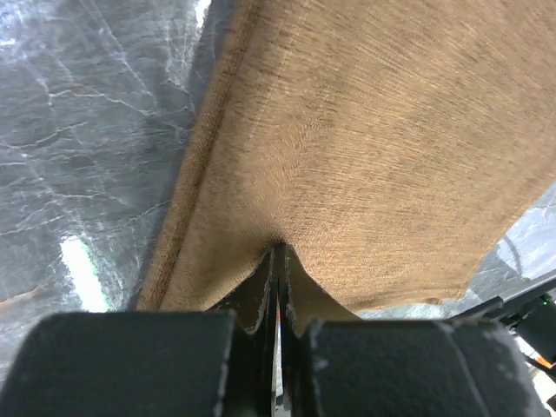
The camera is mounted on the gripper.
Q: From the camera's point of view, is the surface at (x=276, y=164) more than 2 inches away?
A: yes
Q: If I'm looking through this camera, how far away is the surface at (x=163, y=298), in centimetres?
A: 13.5 centimetres
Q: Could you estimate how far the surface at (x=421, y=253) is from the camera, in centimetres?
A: 20.5 centimetres
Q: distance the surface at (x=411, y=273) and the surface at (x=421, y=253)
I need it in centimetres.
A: 1.8 centimetres
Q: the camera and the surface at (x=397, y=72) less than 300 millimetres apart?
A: yes
